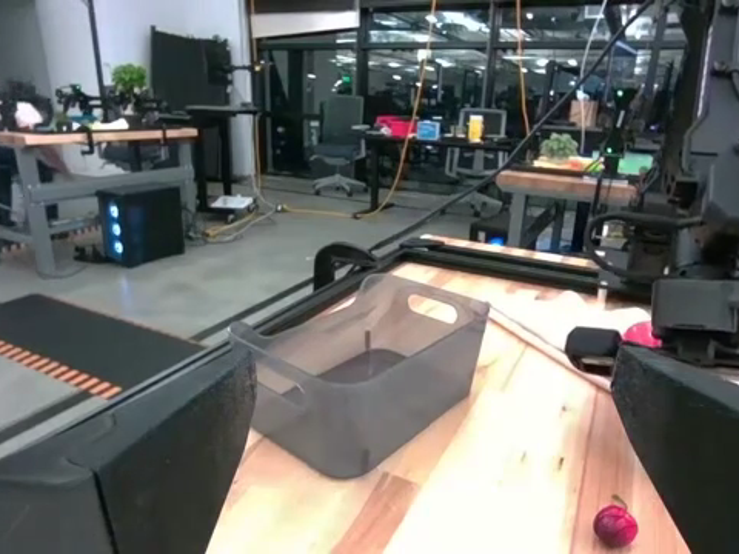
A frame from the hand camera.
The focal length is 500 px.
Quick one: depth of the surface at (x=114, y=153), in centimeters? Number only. 354.2
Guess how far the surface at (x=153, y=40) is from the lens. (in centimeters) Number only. 381.7
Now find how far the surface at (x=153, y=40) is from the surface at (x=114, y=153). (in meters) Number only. 0.972
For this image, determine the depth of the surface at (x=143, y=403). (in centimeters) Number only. 7.9
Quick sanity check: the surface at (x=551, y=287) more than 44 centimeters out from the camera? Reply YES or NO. YES
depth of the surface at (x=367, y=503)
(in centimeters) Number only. 32.5
